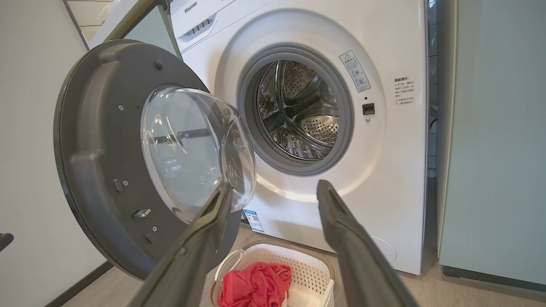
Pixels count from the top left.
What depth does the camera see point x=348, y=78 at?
418 mm.
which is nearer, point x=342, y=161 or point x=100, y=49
Point x=100, y=49.
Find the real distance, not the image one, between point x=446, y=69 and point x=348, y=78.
158 mm.
